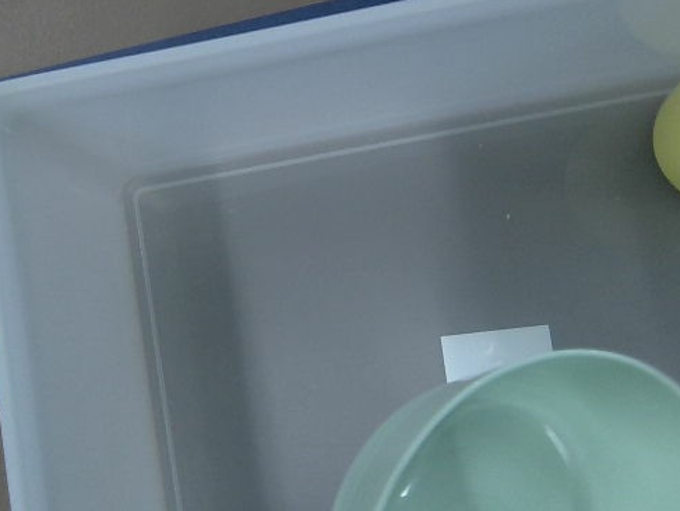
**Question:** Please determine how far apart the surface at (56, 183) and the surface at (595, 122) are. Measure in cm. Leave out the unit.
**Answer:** 22.2

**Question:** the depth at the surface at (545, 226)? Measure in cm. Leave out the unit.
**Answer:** 27.9

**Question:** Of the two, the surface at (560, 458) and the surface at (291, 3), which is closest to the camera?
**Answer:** surface at (560, 458)

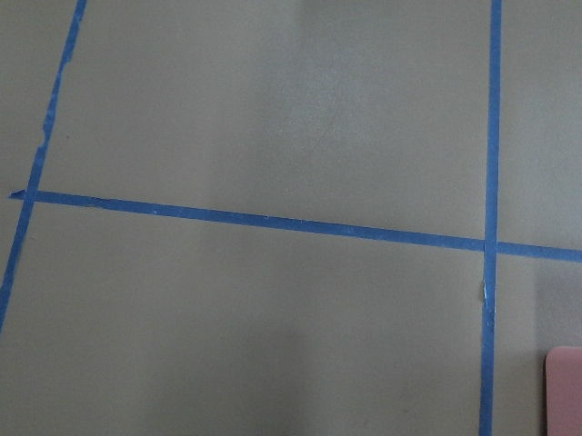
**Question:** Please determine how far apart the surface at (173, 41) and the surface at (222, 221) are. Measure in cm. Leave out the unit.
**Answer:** 17.9

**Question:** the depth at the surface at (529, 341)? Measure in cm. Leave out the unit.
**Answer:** 33.3

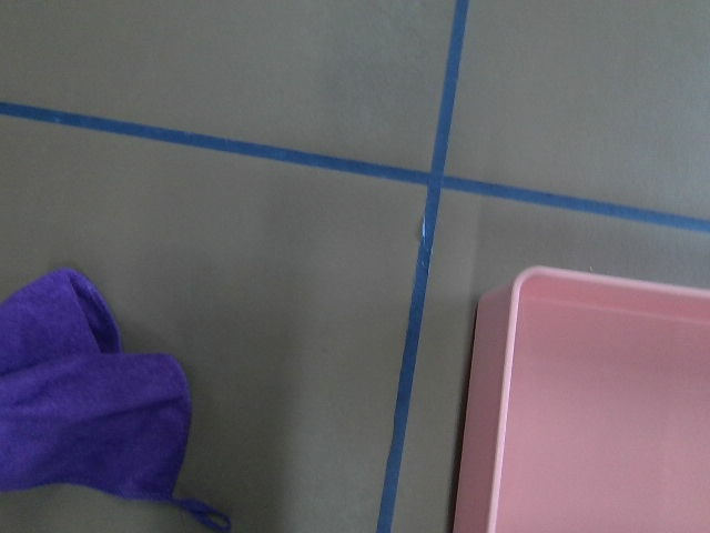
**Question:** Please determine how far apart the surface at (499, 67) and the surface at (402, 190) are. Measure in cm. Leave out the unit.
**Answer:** 12.4

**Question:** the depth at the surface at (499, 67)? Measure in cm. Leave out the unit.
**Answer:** 39.6

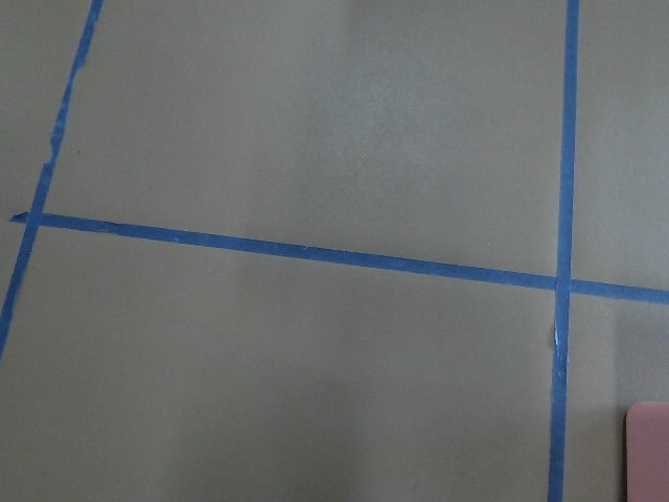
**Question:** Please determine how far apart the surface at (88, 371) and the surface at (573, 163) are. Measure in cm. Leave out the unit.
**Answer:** 38.5

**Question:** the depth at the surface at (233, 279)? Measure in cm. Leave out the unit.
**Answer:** 35.1

